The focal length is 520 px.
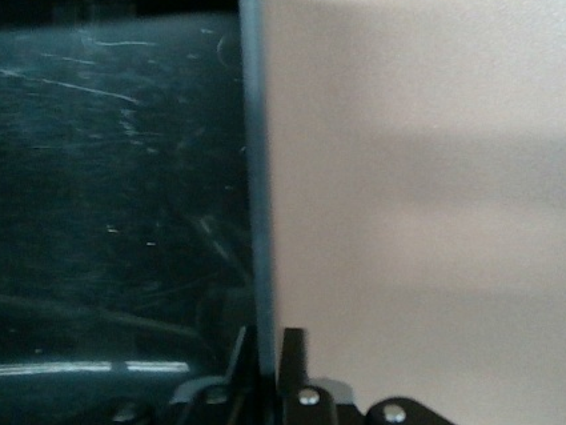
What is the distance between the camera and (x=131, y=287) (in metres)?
0.221

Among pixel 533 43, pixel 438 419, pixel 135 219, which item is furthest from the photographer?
pixel 135 219

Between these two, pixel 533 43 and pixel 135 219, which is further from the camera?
pixel 135 219

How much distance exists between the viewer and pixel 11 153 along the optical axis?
0.209 meters

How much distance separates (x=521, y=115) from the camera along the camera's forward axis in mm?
194

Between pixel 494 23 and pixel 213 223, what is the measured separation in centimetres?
13.3

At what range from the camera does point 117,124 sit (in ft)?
0.667

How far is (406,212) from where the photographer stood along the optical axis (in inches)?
8.19

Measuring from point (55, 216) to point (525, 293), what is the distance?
0.651 feet

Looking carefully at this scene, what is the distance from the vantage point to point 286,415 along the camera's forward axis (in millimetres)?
115

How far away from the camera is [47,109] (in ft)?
0.667

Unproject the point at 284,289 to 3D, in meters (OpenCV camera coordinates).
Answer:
(0.001, 0.032, 0.221)

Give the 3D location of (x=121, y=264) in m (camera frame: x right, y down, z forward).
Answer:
(-0.066, 0.021, 0.218)

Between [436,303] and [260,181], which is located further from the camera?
[436,303]

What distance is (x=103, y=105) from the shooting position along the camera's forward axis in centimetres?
20.2

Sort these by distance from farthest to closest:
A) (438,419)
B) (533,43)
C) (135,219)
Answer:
(135,219), (533,43), (438,419)

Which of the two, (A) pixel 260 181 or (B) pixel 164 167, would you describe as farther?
(B) pixel 164 167

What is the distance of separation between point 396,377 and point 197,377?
87 millimetres

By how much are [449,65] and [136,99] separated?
0.121 m

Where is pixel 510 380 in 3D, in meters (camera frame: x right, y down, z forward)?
(0.102, 0.075, 0.229)

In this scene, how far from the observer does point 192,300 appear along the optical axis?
0.220 meters

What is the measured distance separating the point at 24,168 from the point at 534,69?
0.204 meters

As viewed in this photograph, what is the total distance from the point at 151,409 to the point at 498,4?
175 mm
